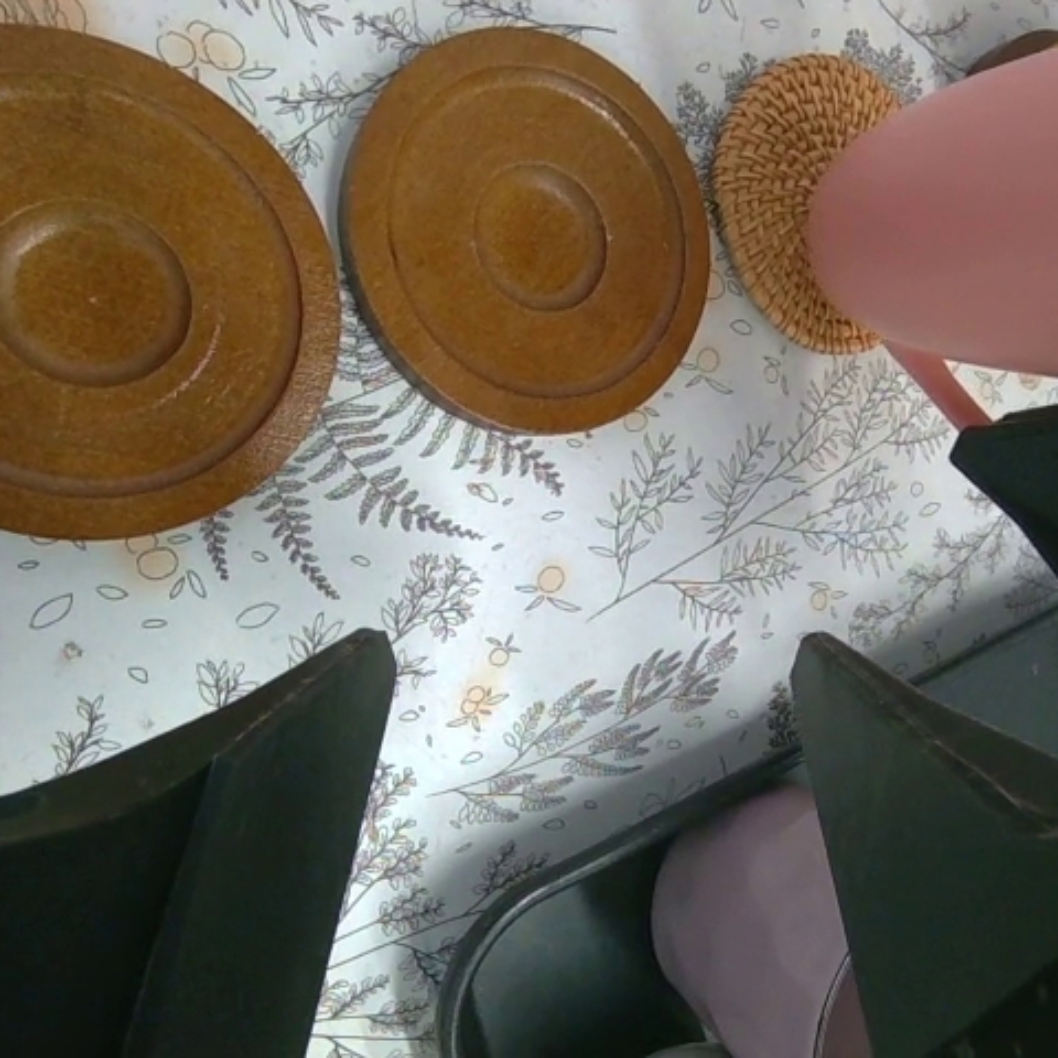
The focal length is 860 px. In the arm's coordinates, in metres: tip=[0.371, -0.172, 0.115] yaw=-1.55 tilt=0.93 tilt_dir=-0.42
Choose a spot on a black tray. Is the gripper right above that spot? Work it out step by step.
Black tray: pixel (554, 975)
Going straight down, the gripper lands at: (413, 589)
Gap right in the image ~ 0.042 m
Gap up in the image ~ -0.124 m
Image right, in the arm's axes = (cos(yaw), sin(yaw)) = (cos(-1.55), sin(-1.55)) = (0.021, -1.000)
Image up, in the arm's axes = (-sin(yaw), cos(yaw)) = (1.000, 0.021)
Move = gap right * image right + gap up * image up = 0.042 * (0.021, -1.000) + (-0.124) * (1.000, 0.021) = (-0.123, -0.045) m
Goal = tip + move = (0.371, -0.172) + (-0.123, -0.045) = (0.248, -0.217) m
Length of the move = sqrt((-0.123)**2 + (-0.045)**2) = 0.131 m
Lined up (within 0.02 m)? 0.131 >= 0.02, so no
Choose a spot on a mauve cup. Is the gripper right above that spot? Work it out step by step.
Mauve cup: pixel (746, 915)
Going straight down, the gripper lands at: (413, 589)
Gap right in the image ~ 0.078 m
Gap up in the image ~ -0.092 m
Image right, in the arm's axes = (cos(yaw), sin(yaw)) = (cos(-1.55), sin(-1.55)) = (0.021, -1.000)
Image up, in the arm's axes = (-sin(yaw), cos(yaw)) = (1.000, 0.021)
Move = gap right * image right + gap up * image up = 0.078 * (0.021, -1.000) + (-0.092) * (1.000, 0.021) = (-0.090, -0.080) m
Goal = tip + move = (0.371, -0.172) + (-0.090, -0.080) = (0.281, -0.252) m
Length of the move = sqrt((-0.090)**2 + (-0.080)**2) = 0.120 m
Lined up (within 0.02 m)? 0.120 >= 0.02, so no
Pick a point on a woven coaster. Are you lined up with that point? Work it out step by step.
Woven coaster: pixel (810, 104)
Going straight down, the gripper lands at: (413, 589)
Gap right in the image ~ 0.131 m
Gap up in the image ~ 0.155 m
Image right, in the arm's axes = (cos(yaw), sin(yaw)) = (cos(-1.55), sin(-1.55)) = (0.021, -1.000)
Image up, in the arm's axes = (-sin(yaw), cos(yaw)) = (1.000, 0.021)
Move = gap right * image right + gap up * image up = 0.131 * (0.021, -1.000) + 0.155 * (1.000, 0.021) = (0.158, -0.128) m
Goal = tip + move = (0.371, -0.172) + (0.158, -0.128) = (0.529, -0.300) m
Length of the move = sqrt(0.158**2 + (-0.128)**2) = 0.203 m
Lined up (within 0.02 m)? 0.203 >= 0.02, so no
